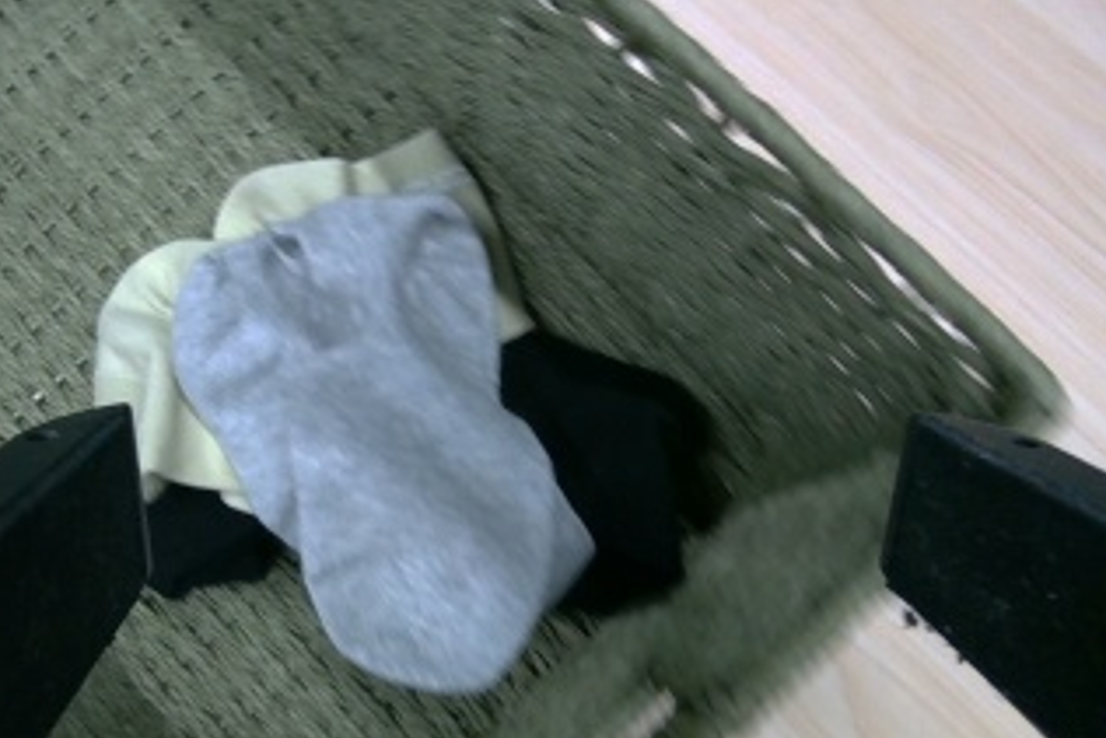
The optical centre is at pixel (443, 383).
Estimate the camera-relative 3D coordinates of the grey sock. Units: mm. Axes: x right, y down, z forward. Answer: (-31, -15, 217)
